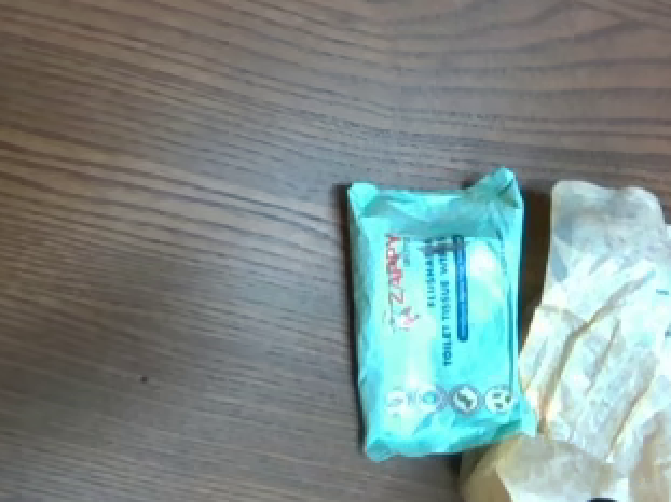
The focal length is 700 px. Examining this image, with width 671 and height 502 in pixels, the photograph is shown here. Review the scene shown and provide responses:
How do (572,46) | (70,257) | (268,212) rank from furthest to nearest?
1. (572,46)
2. (268,212)
3. (70,257)

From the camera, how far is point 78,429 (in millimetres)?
304

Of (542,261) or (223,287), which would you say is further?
(542,261)

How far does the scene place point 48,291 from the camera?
0.299 meters

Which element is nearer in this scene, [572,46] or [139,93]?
[139,93]

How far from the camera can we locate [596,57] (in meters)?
0.360

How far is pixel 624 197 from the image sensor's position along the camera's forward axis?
331 millimetres

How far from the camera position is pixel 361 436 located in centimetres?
33.9

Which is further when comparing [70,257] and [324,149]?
[324,149]

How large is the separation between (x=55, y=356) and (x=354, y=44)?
0.197 m

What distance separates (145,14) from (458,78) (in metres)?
0.147

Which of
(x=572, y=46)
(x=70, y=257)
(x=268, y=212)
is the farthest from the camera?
(x=572, y=46)

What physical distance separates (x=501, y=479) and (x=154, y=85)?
0.758 feet

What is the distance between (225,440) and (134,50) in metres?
0.183

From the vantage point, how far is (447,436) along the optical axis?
327 mm

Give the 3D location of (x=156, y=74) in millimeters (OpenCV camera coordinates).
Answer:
(-80, -79, 307)

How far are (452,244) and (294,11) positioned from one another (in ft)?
0.413

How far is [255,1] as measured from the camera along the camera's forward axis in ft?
1.038

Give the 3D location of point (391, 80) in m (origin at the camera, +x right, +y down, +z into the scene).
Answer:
(0.024, -0.078, 0.334)

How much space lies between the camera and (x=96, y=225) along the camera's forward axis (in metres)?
0.303

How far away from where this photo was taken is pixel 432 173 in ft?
1.121

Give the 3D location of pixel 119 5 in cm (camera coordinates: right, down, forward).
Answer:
(-9.5, -10.8, 30.1)

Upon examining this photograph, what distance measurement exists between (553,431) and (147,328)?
0.636 feet
